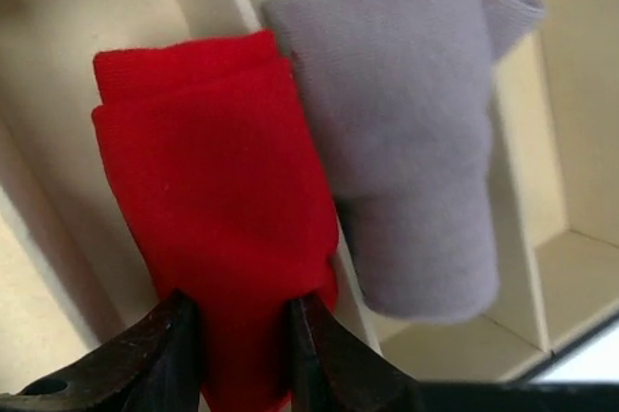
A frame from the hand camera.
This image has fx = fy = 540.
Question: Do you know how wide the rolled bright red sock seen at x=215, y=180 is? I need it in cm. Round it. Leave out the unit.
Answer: 4

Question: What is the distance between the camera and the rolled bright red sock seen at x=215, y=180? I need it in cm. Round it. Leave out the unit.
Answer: 11

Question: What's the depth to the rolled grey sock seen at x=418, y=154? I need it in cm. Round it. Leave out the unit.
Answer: 12

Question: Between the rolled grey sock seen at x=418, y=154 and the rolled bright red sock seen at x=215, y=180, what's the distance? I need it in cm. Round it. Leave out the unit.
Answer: 4

